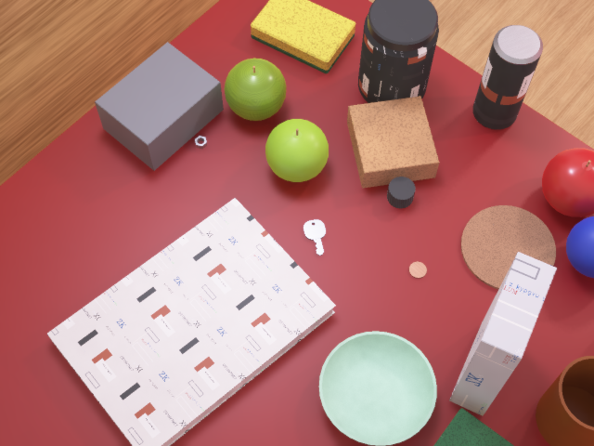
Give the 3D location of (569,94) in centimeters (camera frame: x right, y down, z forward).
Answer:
(60.5, -28.5, 202.9)

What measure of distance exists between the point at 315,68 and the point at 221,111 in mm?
129

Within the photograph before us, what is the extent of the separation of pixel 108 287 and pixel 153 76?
0.248 meters

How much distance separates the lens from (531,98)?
2.022m

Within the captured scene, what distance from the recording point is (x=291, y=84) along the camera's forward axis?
1112mm

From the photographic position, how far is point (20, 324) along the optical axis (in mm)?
966

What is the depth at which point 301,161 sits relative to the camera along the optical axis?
0.998 meters

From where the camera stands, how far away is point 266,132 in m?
1.080

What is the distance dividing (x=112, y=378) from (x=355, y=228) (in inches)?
12.23

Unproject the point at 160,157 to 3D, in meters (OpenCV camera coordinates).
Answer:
(-0.156, -0.075, 1.045)

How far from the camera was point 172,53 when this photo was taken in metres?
1.063

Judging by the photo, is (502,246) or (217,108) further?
(217,108)

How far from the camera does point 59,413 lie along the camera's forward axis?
0.923m

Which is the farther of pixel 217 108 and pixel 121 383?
pixel 217 108

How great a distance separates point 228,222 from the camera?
100.1 cm

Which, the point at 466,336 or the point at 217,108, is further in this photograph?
the point at 217,108

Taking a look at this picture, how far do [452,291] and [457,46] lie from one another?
3.985 feet
